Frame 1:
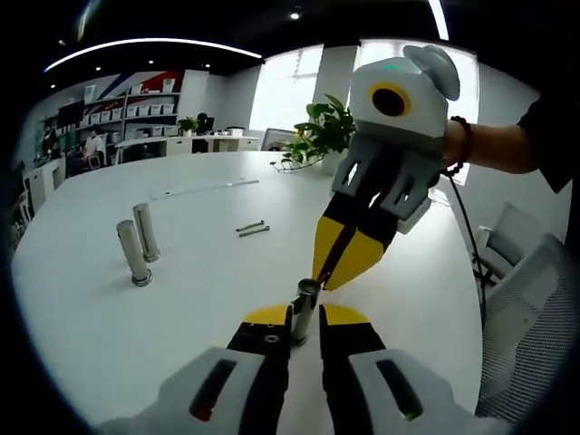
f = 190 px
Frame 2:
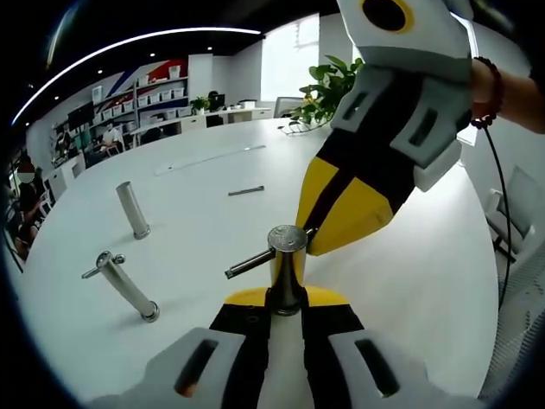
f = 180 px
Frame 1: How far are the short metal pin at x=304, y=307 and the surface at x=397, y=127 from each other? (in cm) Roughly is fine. In the real scene, the short metal pin at x=304, y=307 and the surface at x=397, y=127 are separated by 13 centimeters, point to point.
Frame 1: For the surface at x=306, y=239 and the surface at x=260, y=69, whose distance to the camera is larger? Of the surface at x=306, y=239 and the surface at x=260, y=69, the one sitting further away is the surface at x=260, y=69.
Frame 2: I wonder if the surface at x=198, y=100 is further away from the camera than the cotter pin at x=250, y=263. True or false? true
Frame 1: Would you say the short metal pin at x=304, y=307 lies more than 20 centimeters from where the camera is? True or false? false
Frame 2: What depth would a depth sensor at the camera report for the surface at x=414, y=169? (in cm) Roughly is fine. The surface at x=414, y=169 sits 6 centimeters from the camera.
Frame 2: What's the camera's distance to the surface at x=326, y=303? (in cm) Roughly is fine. The camera sees the surface at x=326, y=303 at a depth of 8 centimeters.
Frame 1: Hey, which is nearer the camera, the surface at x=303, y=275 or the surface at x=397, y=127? Looking at the surface at x=303, y=275 and the surface at x=397, y=127, the camera sits closer to the surface at x=397, y=127.
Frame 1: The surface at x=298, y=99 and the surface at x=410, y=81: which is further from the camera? In terms of distance to the camera, between the surface at x=298, y=99 and the surface at x=410, y=81 the larger belongs to the surface at x=298, y=99.
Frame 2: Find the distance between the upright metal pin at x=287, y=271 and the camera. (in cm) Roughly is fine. From the lens, the upright metal pin at x=287, y=271 is about 9 centimeters away.
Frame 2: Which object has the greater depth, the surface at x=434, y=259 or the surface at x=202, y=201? Of the surface at x=434, y=259 and the surface at x=202, y=201, the one with the larger depth is the surface at x=202, y=201.
